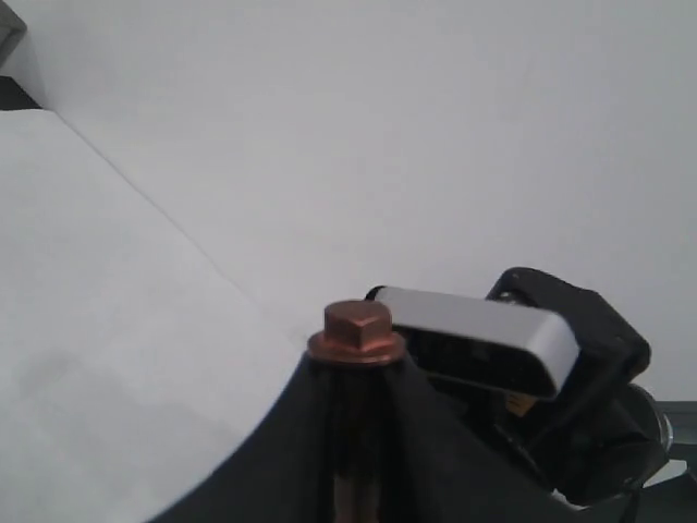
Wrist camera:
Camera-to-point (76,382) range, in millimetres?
429 millimeters
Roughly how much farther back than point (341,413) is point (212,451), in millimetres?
379 millimeters
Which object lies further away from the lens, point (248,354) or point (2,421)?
point (248,354)
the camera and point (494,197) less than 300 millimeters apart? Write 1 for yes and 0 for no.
0
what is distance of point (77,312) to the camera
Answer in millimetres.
480 millimeters
